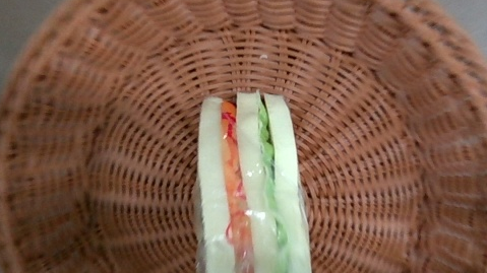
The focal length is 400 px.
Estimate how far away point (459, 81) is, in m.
0.19
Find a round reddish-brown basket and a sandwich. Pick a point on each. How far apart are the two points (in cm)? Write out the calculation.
Round reddish-brown basket: at (411, 158), depth: about 24.7 cm
Sandwich: at (254, 248), depth: about 17.2 cm
Difference in the image plane: about 10.2 cm
Depth difference = 24.7 - 17.2 = 7.5 cm
Straight-line distance = sqrt(difference in the image plane^2 + depth difference^2) = sqrt(10.2^2 + 7.5^2) = 12.7 cm
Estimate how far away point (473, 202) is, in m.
0.22
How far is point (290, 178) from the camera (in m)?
0.19
